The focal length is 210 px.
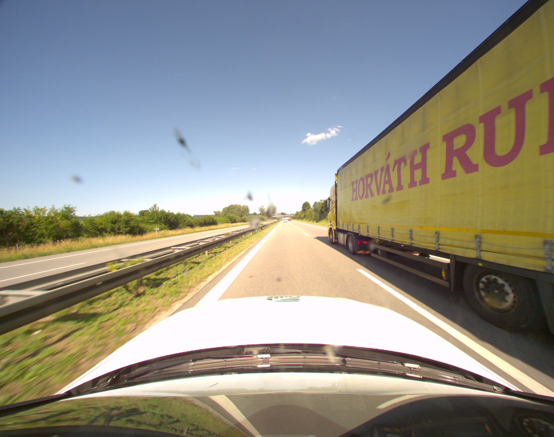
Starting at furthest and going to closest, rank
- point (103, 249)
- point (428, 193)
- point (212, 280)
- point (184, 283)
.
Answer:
point (103, 249) → point (212, 280) → point (184, 283) → point (428, 193)

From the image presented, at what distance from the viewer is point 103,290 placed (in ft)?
10.6

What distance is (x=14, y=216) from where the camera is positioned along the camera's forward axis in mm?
20078

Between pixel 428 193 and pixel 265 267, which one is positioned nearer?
pixel 428 193

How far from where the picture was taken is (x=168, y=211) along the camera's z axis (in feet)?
142

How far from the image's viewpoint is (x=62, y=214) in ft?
80.2

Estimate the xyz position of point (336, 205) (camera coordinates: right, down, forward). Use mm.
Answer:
(3008, -638, 11174)

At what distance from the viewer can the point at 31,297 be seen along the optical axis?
2.58 meters

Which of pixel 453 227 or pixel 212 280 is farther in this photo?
pixel 212 280

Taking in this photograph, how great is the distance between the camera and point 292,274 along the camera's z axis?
5.79 m

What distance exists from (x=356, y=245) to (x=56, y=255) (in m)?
17.4

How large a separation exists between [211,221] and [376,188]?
67.2 meters

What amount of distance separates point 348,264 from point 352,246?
2167 millimetres

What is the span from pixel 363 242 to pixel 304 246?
13.5ft

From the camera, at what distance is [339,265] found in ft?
21.7

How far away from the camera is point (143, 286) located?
14.6 feet

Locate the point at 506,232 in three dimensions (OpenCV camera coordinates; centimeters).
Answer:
(287, 19, 263)

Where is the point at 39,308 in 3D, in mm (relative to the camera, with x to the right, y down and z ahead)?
(-2817, 1053, 2417)

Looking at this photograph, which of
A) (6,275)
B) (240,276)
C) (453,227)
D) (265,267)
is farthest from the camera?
(6,275)

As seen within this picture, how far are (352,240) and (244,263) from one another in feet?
15.0

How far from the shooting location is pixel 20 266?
9.01 meters

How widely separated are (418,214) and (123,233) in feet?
120

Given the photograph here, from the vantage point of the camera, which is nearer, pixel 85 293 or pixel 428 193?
pixel 85 293
